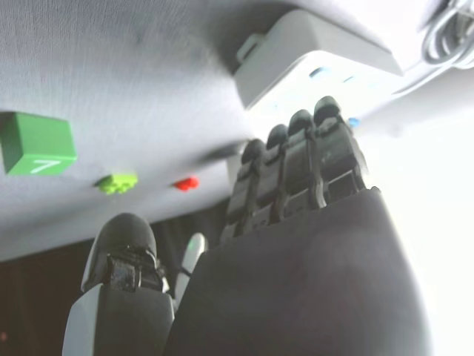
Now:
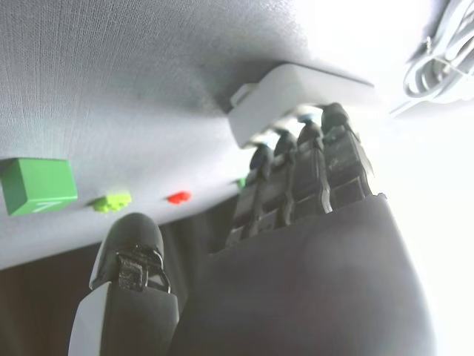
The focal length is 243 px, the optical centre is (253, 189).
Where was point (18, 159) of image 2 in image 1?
[16, 114]
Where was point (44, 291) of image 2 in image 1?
[55, 280]
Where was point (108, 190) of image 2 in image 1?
[113, 168]
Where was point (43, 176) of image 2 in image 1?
[41, 133]
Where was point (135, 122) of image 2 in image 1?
[137, 76]
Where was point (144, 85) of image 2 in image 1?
[144, 25]
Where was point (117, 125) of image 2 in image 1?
[117, 78]
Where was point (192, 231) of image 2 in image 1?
[202, 224]
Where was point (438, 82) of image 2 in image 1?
[459, 45]
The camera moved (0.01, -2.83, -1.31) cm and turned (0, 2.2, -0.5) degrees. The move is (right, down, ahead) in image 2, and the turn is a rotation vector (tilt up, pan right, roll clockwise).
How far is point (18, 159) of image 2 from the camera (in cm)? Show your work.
In image 1: (16, 114)
Lens distortion: too large to triangulate
Depth by eye ≈ 15.3 cm
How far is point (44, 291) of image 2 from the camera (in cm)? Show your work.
In image 1: (55, 280)
Lens distortion: small
Without the rotation = (55, 280) rotated by (0, -2.2, 0.5) degrees = (38, 281)
Parallax in y = 281 − 291 = -10 px
Pixels from centre = 281 − 189 = 92 px
Depth = (focal length × move down − pixels from centre × move ahead) / parallax = (243 × (-2.83) − 92 × (-1.31)) / (-10) = (-687.69 − (-120.52)) / (-10) = -567.17 / (-10) = 56.7 cm
